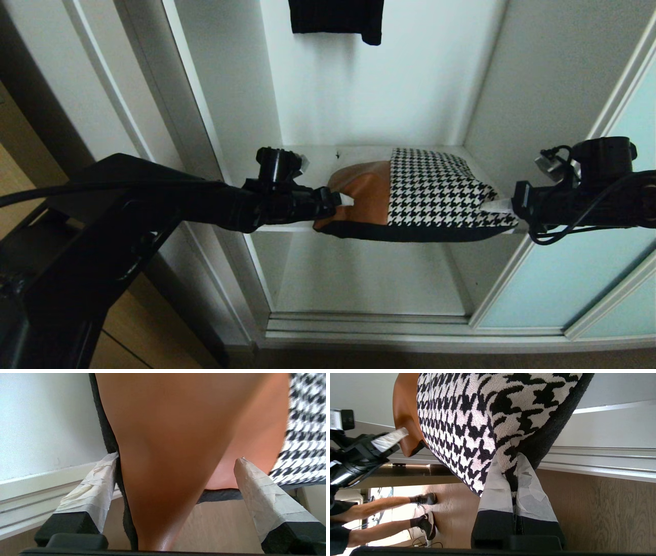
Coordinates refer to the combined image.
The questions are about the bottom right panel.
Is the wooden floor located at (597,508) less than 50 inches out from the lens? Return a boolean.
True
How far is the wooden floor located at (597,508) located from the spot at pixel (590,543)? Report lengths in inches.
5.8
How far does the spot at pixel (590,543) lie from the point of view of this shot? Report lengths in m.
0.669
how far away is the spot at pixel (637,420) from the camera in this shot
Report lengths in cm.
52.9
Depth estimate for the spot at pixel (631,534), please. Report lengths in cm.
59.1
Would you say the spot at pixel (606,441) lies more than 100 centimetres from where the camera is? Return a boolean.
False
